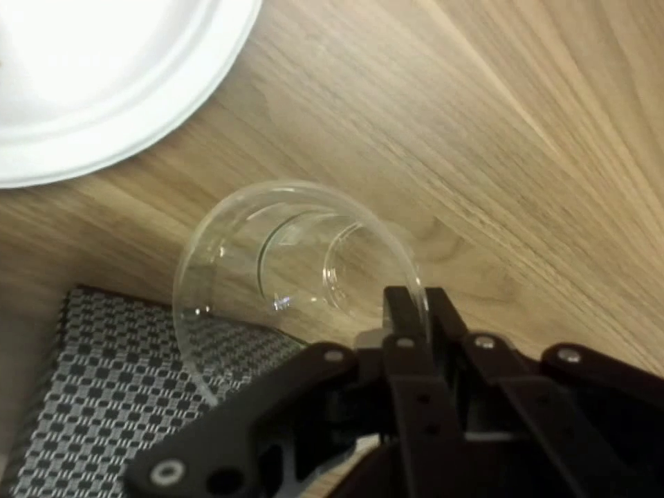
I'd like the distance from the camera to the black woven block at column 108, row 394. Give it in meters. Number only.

0.191

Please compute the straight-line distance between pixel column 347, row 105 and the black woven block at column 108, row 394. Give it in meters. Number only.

0.169

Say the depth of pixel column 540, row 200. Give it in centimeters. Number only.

32.5

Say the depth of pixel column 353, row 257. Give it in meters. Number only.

0.285

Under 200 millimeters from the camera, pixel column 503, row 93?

No

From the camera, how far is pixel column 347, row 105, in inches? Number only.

9.9

